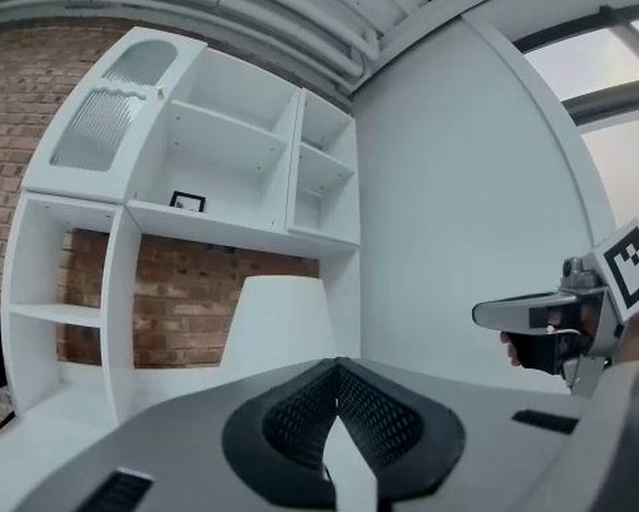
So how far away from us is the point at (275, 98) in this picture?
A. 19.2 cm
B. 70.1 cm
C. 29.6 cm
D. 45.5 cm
B.

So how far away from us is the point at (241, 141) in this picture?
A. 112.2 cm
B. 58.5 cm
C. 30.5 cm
B.

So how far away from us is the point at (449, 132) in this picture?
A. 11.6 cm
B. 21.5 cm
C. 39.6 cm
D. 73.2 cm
D.

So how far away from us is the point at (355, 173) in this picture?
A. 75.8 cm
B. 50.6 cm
A.

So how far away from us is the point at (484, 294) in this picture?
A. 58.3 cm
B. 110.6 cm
A.

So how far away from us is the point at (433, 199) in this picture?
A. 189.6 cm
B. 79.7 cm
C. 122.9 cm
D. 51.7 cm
B.

